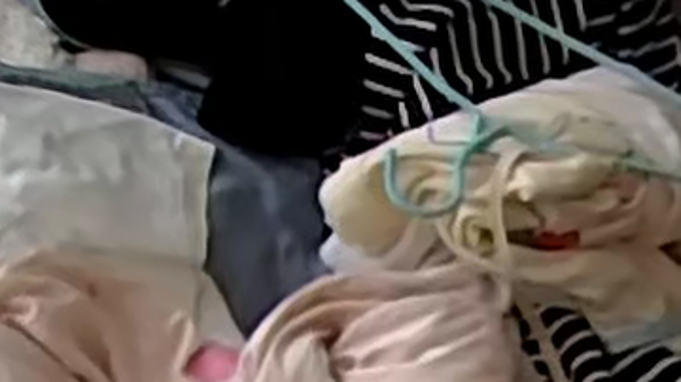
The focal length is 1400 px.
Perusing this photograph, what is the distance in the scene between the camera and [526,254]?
36.07 inches

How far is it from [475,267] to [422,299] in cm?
9.3

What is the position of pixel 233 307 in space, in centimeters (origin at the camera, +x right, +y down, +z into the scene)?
(-7.4, 8.1, 97.5)

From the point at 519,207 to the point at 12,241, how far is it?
0.319 meters

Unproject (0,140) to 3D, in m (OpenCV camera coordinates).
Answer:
(-0.223, -0.033, 0.924)

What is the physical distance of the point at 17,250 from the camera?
85.7 cm

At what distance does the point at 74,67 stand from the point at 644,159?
40.8cm

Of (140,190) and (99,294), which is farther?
(140,190)

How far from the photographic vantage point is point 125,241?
3.005 ft

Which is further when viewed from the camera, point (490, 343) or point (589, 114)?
point (589, 114)

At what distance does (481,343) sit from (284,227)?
208 mm

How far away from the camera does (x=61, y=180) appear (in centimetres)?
92.0

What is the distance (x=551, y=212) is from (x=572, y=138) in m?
0.053

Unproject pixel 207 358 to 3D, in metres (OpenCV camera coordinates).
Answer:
(-0.083, 0.104, 0.870)

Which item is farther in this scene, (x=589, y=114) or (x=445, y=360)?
(x=589, y=114)

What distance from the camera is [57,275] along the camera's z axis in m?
0.840

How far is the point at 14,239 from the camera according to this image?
0.865m

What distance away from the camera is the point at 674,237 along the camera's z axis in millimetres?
1016

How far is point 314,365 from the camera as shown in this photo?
32.31 inches

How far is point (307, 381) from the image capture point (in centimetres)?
80.9

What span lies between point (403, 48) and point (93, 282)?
0.273 meters
